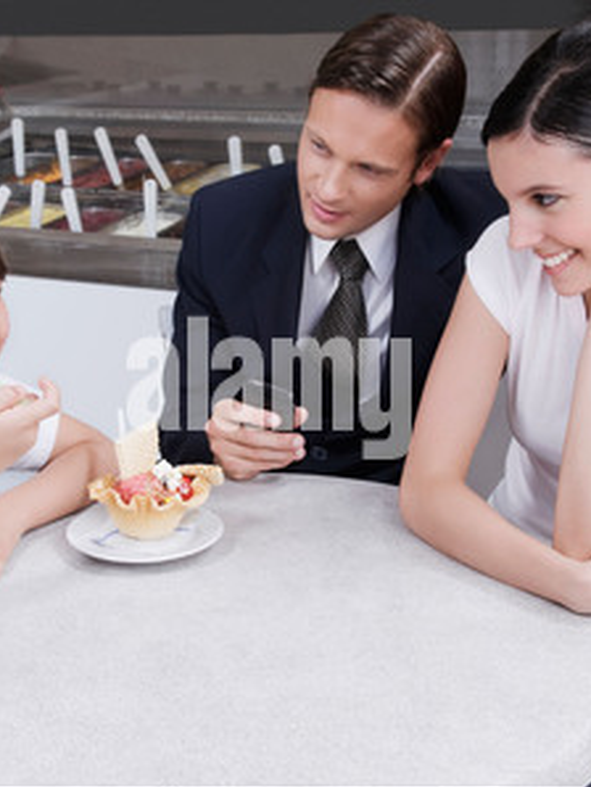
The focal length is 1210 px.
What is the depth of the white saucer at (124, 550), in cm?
148.7
